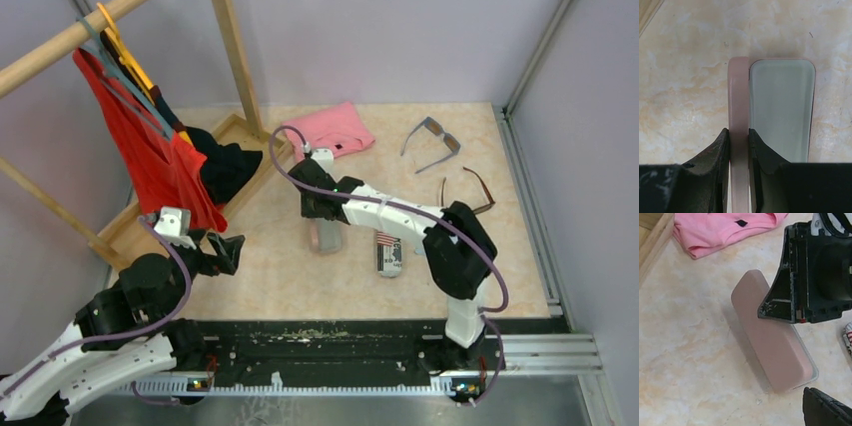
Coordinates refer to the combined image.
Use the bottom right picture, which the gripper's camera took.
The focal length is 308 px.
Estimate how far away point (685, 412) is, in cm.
41.1
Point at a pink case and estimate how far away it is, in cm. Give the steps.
Location: (771, 344)
Endpoints: (740, 279), (799, 387)
Apparent span = sqrt((799 - 740)**2 + (387 - 279)**2) = 123 px
True span ~ 16.7 cm
Depth = focal length * true span / apparent span = 308 * 16.7 / 123 = 41.8 cm
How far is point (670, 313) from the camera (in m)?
0.481
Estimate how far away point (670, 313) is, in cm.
48.1
